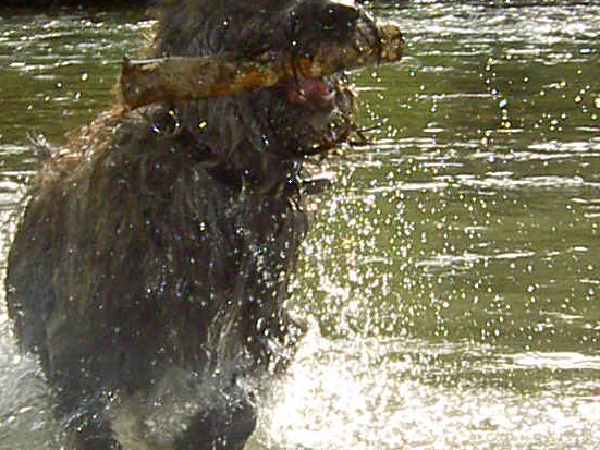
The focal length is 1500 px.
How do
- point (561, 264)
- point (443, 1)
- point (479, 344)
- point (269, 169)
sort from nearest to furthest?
point (269, 169) < point (479, 344) < point (561, 264) < point (443, 1)

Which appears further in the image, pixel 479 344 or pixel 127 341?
pixel 479 344

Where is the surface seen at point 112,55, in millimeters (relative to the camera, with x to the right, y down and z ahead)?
(-1890, -1714, 15147)

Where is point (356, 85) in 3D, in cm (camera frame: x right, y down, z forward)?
(48, -119, 1280)

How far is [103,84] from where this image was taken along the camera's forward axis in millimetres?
12950

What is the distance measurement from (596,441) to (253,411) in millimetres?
1095

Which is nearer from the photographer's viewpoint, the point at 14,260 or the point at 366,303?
the point at 14,260

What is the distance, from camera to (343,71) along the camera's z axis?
15.6ft

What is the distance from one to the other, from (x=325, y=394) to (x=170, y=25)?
140 centimetres

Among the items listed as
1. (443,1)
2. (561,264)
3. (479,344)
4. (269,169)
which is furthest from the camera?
(443,1)

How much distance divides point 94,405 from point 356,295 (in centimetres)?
213

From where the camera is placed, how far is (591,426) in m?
4.82

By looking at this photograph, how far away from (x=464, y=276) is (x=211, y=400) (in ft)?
7.60

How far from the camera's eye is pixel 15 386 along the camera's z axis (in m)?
5.42

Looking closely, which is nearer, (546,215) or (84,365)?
(84,365)

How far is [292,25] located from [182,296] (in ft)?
3.02

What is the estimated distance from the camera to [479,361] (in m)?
5.61

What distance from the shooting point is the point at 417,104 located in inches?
469

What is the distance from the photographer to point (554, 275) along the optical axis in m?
6.77

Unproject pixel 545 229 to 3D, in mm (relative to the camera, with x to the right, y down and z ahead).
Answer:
(1241, 22, 7639)

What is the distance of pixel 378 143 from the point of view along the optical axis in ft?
33.7

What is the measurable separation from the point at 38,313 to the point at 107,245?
650 mm

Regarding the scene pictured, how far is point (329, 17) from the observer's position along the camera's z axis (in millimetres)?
4571
